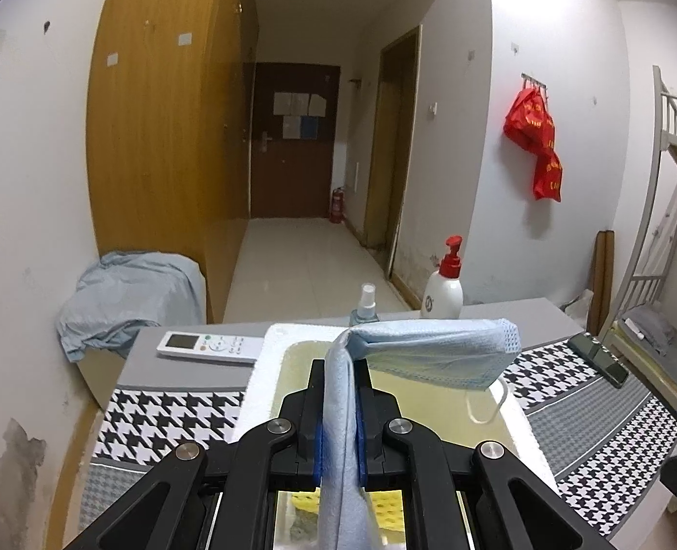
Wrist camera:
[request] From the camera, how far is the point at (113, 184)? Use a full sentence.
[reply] The z-distance from the camera to the point at (113, 184) is 1.03m.
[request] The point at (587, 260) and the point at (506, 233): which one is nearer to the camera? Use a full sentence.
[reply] Comparing how far the point at (587, 260) and the point at (506, 233) are from the camera, the nearer is the point at (506, 233).
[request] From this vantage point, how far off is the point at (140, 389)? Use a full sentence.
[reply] Seen from the camera, the point at (140, 389) lies at a depth of 0.32m.
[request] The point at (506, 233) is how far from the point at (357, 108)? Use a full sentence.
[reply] The point at (506, 233) lies at a distance from the point at (357, 108) of about 2.45m.
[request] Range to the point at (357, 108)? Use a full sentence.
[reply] The distance between the lens and the point at (357, 108) is 3.07m.
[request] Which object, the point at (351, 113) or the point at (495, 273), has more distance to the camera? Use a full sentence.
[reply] Of the point at (351, 113) and the point at (495, 273), the one with the larger depth is the point at (351, 113).
